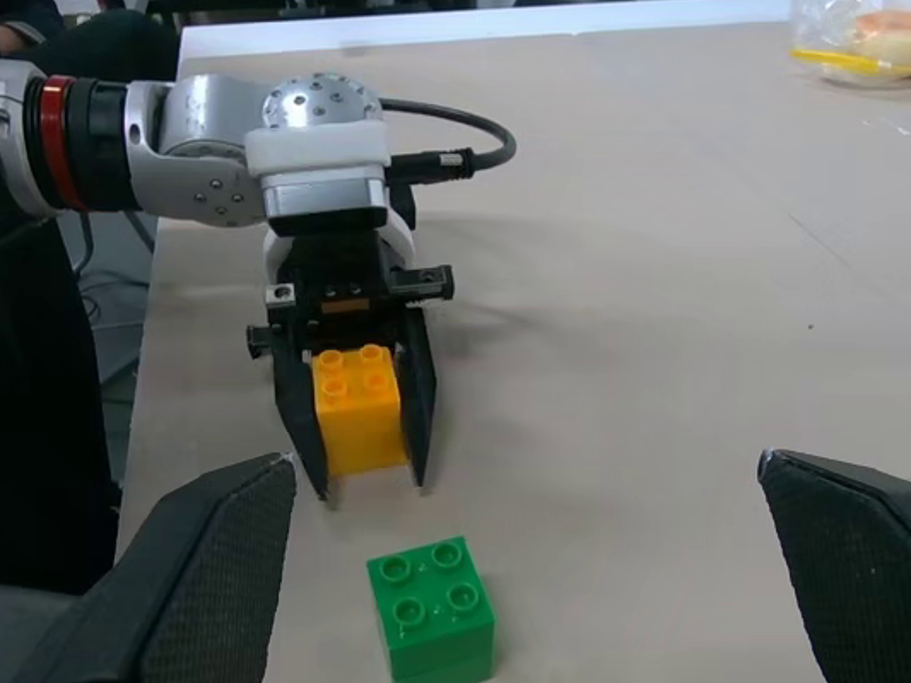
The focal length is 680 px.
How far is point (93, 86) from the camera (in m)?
0.293
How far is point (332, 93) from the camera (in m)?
0.302
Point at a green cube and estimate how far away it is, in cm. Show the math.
Location: (436, 618)
Edges: (381, 632), (490, 605)
Apparent size = sqrt((490 - 381)^2 + (632 - 605)^2) = 112 px
Physical size ≈ 3.0 cm
Depth = focal length * physical size / apparent size = 680 * 3.0 / 112 = 18.2 cm
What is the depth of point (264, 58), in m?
0.652
